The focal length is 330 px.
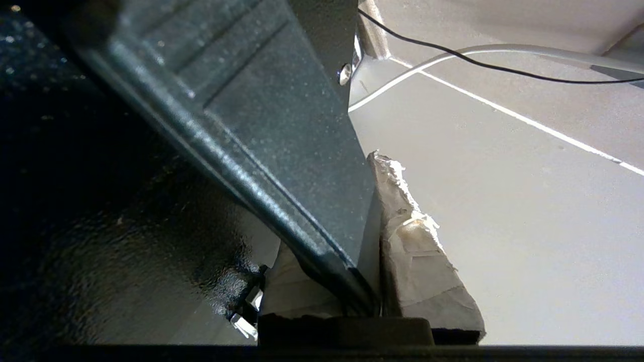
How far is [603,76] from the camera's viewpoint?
0.310 metres

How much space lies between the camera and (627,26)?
9.57 inches

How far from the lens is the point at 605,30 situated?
0.258 metres

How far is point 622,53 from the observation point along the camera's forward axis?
269 mm

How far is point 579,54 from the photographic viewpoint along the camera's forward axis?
0.300m
